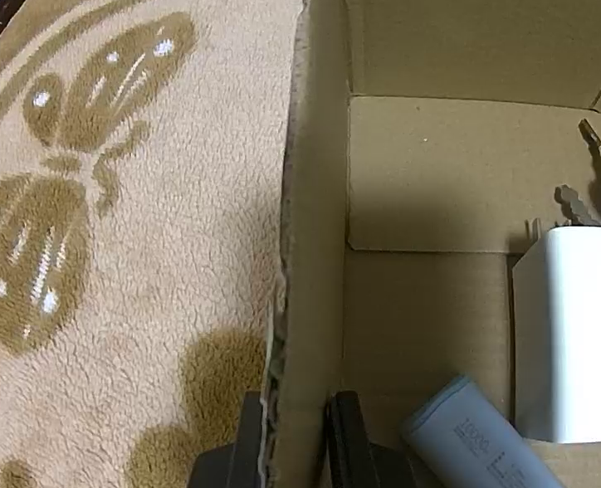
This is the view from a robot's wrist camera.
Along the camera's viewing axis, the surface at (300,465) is 87 mm out.
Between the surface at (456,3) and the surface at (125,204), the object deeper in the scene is the surface at (125,204).
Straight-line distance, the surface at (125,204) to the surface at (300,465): 173 mm.
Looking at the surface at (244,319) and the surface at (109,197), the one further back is the surface at (109,197).
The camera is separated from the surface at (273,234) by 204 mm.
